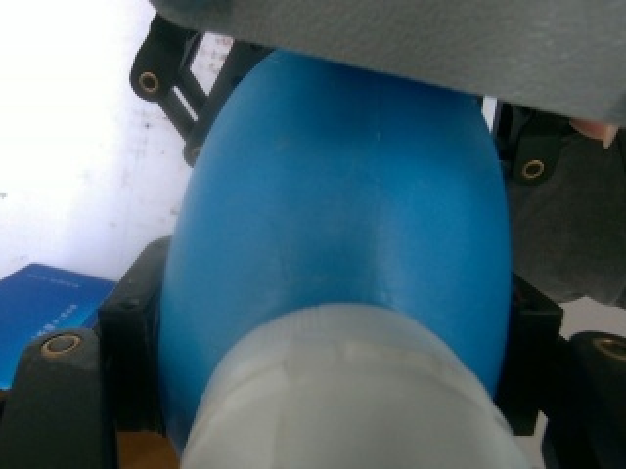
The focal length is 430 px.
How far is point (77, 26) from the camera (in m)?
0.335
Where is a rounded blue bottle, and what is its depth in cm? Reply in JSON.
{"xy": [345, 210], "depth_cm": 6.4}
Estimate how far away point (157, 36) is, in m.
0.150
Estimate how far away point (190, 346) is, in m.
0.069
